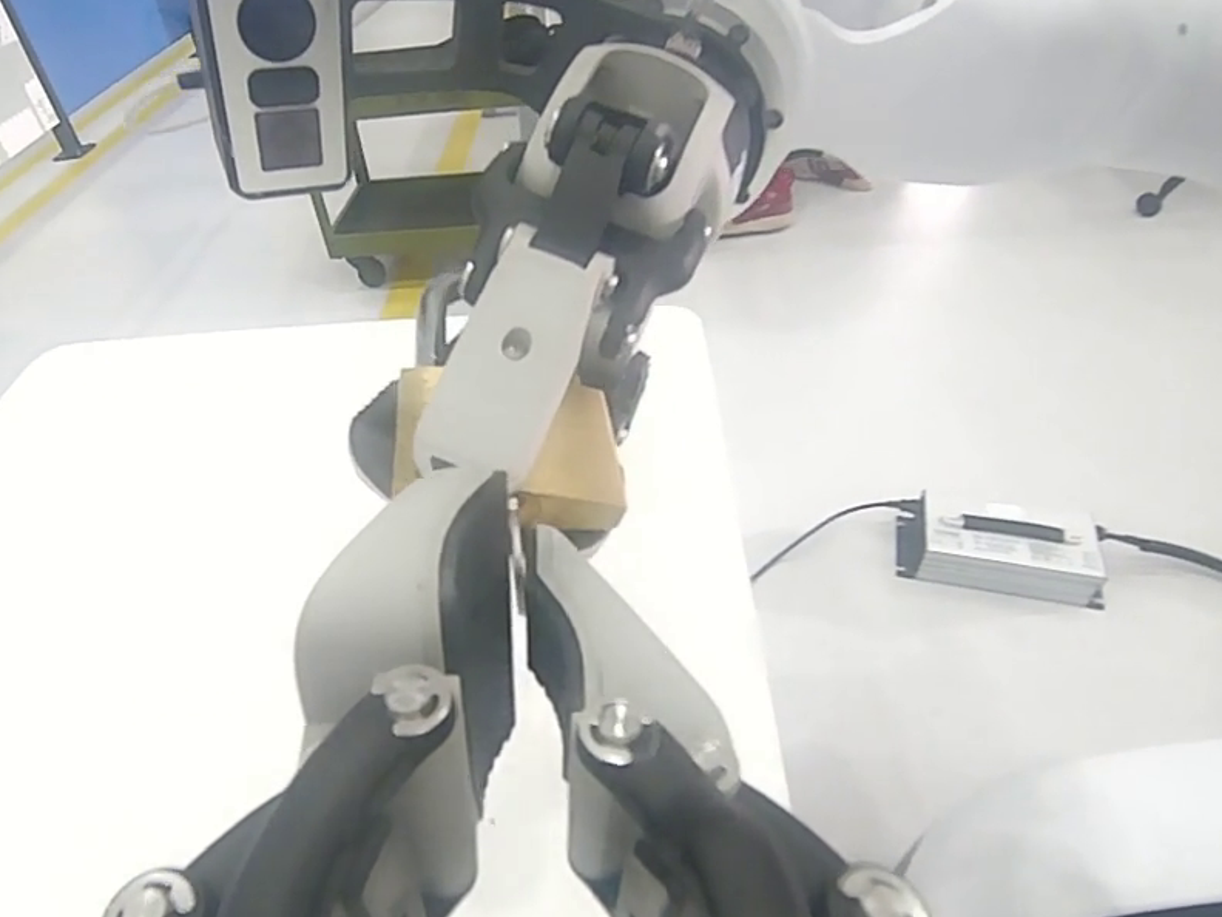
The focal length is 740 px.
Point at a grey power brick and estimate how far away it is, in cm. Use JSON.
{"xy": [1000, 551], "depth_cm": 106.3}
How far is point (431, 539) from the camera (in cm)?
11.2
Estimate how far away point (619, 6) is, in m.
0.194
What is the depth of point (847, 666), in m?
1.061
